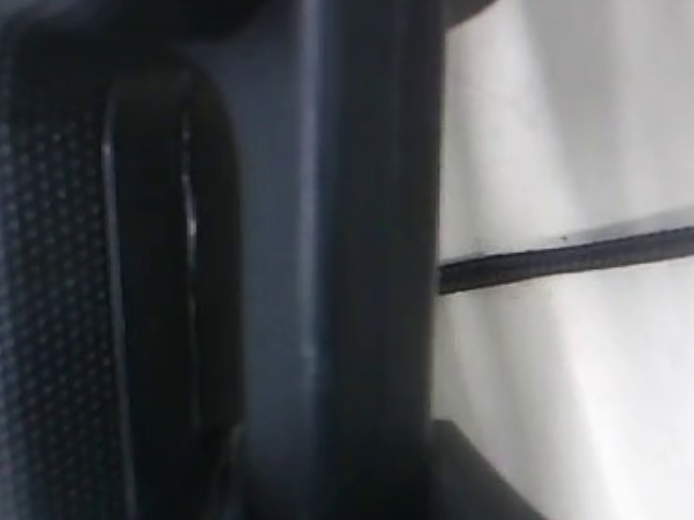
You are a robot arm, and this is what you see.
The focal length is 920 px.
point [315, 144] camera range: 9.0 cm.
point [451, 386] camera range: 23.4 cm.
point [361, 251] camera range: 9.2 cm.
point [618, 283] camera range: 21.2 cm.
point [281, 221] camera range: 9.2 cm.
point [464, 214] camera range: 22.0 cm.
